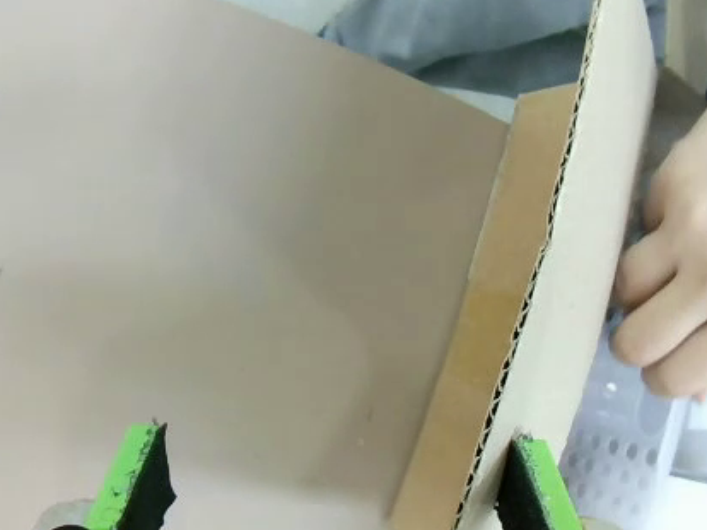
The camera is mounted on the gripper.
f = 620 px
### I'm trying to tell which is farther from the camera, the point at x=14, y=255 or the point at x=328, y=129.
point at x=328, y=129

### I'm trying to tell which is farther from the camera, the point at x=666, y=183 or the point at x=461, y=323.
point at x=461, y=323

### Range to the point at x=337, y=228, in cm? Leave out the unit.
29.8

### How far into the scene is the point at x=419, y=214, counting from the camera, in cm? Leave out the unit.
31.5

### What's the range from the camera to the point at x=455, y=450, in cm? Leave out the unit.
30.3

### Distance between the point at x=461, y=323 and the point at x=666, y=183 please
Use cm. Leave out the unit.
14.6

